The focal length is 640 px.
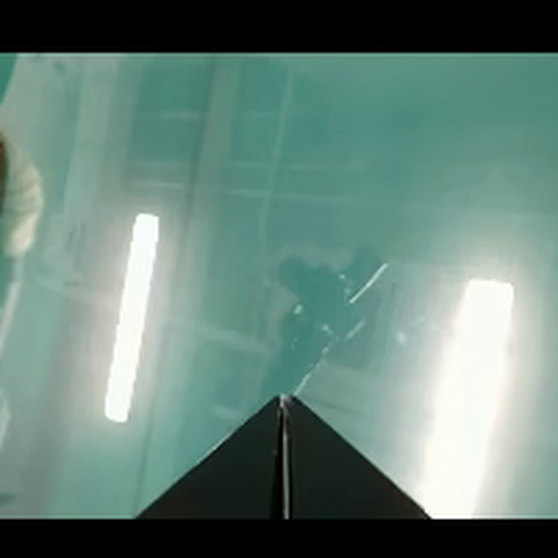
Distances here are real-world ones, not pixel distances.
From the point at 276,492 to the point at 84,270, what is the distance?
1.769ft

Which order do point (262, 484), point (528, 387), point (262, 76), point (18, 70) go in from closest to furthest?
point (262, 484), point (528, 387), point (262, 76), point (18, 70)

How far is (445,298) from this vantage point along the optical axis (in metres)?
0.401

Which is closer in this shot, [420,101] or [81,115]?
[420,101]

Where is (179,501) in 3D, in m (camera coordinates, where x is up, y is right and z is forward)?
(-0.038, -0.017, 0.106)

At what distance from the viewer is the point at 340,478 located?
11.7cm

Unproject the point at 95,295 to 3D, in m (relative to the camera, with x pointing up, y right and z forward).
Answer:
(-0.016, -0.178, 0.611)

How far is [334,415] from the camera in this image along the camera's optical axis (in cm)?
43.4

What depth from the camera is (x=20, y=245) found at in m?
0.702

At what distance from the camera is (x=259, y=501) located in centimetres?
10.8

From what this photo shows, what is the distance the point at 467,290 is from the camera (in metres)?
0.393

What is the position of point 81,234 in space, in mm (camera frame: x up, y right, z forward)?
(45, -198, 635)

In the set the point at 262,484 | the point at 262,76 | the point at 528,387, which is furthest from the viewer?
the point at 262,76

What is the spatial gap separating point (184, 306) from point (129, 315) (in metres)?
0.073

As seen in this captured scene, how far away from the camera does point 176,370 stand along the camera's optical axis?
1.748 feet

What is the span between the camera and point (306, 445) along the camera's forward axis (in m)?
0.136

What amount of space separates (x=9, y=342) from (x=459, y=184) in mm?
524

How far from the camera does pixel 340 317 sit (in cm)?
44.2

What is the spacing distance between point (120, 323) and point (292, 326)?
0.197 metres

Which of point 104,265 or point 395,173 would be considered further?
point 104,265

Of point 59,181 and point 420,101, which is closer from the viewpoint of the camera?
point 420,101

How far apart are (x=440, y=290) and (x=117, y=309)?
313mm

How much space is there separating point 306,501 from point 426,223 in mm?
316
